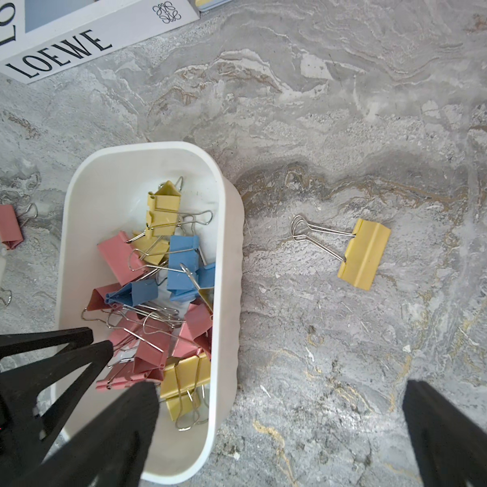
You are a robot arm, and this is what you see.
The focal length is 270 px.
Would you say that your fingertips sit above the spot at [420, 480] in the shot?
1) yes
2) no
1)
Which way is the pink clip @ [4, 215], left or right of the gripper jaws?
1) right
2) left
2)
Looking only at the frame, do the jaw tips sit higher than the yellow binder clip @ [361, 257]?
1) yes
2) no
2)
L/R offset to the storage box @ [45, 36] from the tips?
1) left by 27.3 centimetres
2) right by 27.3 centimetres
1)
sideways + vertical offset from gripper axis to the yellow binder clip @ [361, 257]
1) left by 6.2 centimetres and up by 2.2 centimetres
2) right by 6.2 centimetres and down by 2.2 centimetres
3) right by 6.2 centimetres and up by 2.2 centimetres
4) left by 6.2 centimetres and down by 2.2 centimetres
2)
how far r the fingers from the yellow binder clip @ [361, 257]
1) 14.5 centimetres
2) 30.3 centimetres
1)
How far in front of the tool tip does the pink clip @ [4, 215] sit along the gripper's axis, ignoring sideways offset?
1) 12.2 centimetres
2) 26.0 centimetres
2)
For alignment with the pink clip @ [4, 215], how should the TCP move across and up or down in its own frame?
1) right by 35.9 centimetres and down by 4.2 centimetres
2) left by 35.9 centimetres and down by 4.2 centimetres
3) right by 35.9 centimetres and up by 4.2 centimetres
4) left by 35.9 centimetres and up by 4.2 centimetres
2)
